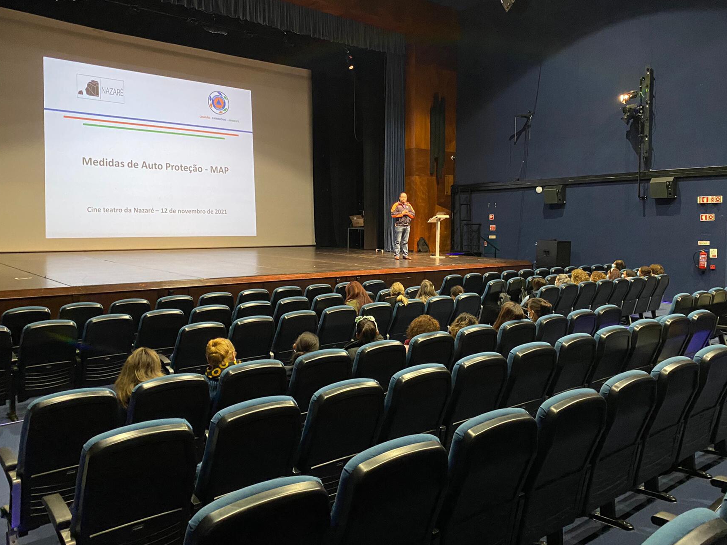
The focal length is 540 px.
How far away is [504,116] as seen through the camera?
13.5 meters

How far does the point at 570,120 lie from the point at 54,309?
10.8 meters

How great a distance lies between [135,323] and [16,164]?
6887 millimetres

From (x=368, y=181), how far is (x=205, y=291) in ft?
27.7

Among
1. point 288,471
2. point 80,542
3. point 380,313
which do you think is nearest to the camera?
point 80,542

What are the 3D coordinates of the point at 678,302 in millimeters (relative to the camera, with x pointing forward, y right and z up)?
(5807, 3391, -317)

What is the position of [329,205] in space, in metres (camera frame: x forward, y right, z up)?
(16.03, -1.01, 1.98)

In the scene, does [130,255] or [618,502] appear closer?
[618,502]

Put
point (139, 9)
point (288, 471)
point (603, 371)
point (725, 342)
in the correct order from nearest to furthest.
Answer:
point (288, 471) → point (603, 371) → point (725, 342) → point (139, 9)

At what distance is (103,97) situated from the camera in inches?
429

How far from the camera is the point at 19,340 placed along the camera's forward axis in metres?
4.53

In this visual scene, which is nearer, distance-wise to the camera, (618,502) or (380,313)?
(618,502)

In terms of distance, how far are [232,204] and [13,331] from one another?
26.9 feet

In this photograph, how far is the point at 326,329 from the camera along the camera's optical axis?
481cm

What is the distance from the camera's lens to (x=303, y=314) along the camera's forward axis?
4.68m

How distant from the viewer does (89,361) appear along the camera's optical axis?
4.35m

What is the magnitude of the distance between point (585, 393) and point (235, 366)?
1636mm

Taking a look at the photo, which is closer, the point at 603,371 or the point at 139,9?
the point at 603,371

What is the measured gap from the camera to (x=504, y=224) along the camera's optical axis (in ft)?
44.8

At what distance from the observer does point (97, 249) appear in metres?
11.2

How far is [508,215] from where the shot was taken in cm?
1356

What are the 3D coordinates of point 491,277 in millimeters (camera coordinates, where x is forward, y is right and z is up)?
(8455, 2003, -78)

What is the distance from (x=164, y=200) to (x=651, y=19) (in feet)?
34.7
